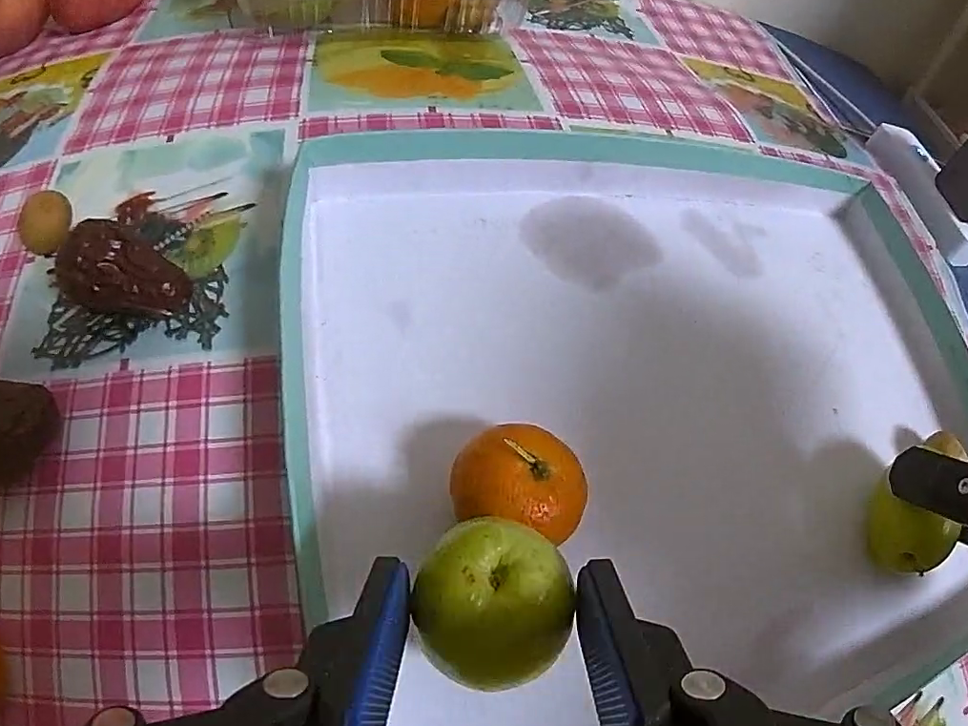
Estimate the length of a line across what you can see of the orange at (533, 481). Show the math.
True size ≈ 3.6 cm
Edges: (453, 461), (587, 495)
Apparent size = √((587 - 453)² + (495 - 461)²) = 138 px
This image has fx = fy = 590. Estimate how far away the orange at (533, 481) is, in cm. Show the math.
Depth = focal length · true size / apparent size = 590 · 3.6 / 138 = 15.4 cm
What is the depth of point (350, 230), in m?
0.207
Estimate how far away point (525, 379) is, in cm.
19.1
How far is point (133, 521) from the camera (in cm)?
15.2
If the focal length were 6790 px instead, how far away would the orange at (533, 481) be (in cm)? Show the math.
Depth = focal length · true size / apparent size = 6790 · 3.6 / 138 = 177.1 cm
